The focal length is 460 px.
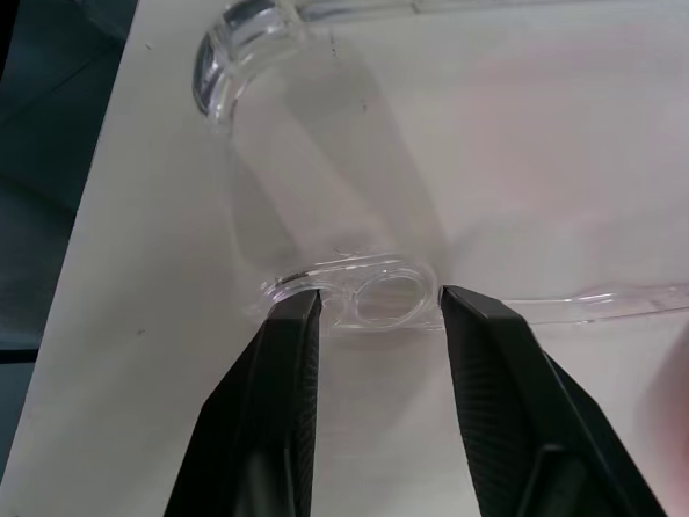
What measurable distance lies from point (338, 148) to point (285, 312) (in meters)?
0.05

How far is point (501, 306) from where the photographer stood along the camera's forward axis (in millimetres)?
82

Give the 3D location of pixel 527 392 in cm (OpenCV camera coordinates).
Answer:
(2.5, 1.8, 6.3)

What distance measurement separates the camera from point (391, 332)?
104mm

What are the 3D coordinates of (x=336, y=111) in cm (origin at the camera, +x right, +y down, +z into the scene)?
(-0.2, -3.6, 11.2)

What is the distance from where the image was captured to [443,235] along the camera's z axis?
4.34 inches

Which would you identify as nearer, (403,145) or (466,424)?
(466,424)

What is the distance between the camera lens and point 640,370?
0.351 feet

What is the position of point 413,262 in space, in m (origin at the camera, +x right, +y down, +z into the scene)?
(0.016, 0.001, 0.107)

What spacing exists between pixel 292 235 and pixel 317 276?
0.45 inches

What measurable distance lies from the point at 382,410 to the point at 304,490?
3.1 cm

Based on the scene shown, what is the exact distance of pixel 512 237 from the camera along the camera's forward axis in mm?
116

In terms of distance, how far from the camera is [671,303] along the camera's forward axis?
110 mm

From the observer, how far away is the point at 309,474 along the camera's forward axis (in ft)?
0.23

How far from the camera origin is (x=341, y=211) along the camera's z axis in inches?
4.33

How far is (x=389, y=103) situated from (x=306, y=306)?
0.06 meters

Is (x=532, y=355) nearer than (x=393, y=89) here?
Yes

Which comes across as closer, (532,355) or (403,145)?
(532,355)

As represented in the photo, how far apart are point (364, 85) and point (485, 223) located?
0.05 meters

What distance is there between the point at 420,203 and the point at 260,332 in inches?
2.16

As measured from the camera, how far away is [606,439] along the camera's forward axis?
0.06 metres
